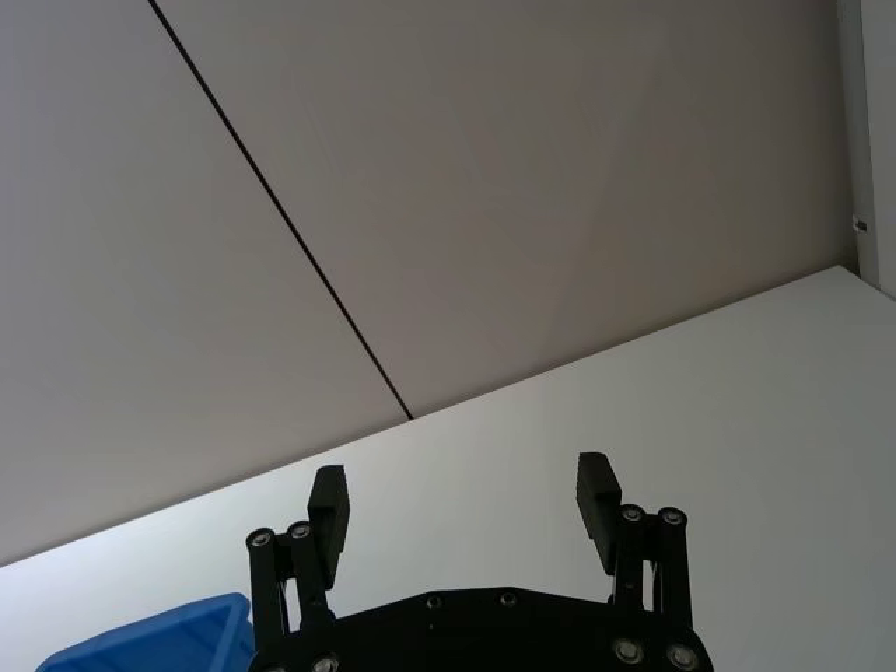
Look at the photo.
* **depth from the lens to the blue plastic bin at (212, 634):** 37.6 centimeters
